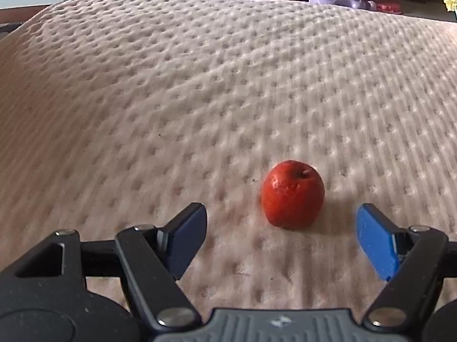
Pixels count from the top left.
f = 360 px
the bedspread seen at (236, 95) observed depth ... 28 centimeters.
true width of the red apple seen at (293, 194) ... 3 centimeters.
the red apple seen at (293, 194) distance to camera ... 17 centimeters.
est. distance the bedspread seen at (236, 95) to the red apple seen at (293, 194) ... 13 centimeters.
